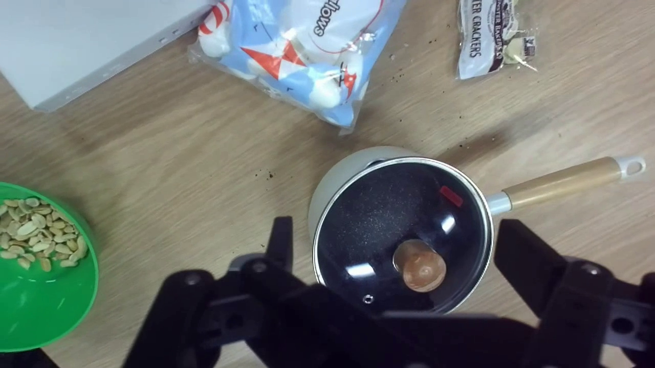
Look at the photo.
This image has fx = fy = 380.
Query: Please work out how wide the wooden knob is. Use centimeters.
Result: 3.4 cm.
